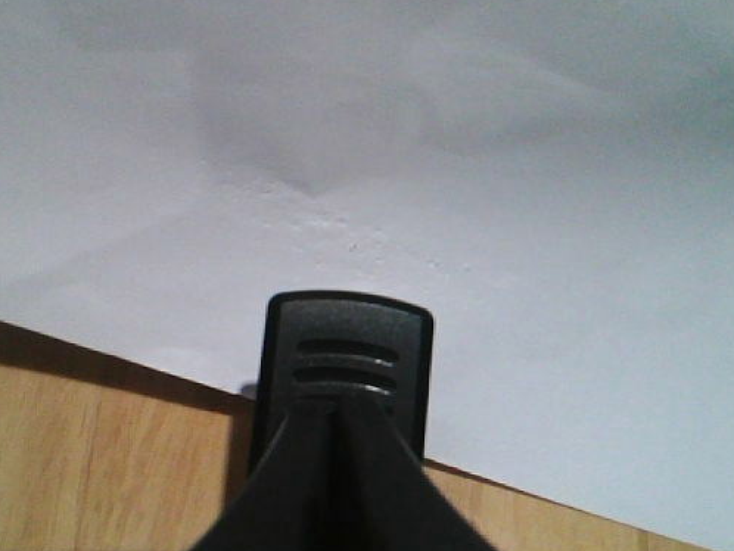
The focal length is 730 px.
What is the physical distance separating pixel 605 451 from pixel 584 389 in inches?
0.72

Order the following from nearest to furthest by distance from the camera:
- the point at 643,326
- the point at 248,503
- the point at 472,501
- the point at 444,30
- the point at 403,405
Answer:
the point at 248,503, the point at 403,405, the point at 472,501, the point at 643,326, the point at 444,30

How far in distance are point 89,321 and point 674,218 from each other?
0.19 metres

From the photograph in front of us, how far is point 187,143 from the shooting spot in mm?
224

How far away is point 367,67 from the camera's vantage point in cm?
25.0

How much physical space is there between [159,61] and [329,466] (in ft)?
0.57

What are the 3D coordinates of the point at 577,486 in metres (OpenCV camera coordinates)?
(0.058, 0.059, 0.208)

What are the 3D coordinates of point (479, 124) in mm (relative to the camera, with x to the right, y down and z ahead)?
(39, -53, 254)

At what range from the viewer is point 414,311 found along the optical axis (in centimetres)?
13.1

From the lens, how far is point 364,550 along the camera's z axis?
7.5 centimetres

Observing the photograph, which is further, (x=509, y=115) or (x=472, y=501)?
(x=509, y=115)

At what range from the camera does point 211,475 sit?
0.20m

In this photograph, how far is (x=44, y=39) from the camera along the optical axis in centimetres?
22.3

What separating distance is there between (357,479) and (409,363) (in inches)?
1.51

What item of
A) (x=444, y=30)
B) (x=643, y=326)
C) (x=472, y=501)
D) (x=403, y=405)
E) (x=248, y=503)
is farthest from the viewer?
(x=444, y=30)

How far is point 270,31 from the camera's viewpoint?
0.801 ft

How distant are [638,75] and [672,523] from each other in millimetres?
158

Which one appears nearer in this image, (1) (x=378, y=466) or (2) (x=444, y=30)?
(1) (x=378, y=466)

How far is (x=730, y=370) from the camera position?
8.99 inches

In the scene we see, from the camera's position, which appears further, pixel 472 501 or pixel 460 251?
pixel 460 251

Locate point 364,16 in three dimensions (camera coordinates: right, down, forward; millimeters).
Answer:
(-1, -92, 257)

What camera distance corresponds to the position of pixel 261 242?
225mm

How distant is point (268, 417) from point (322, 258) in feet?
0.35
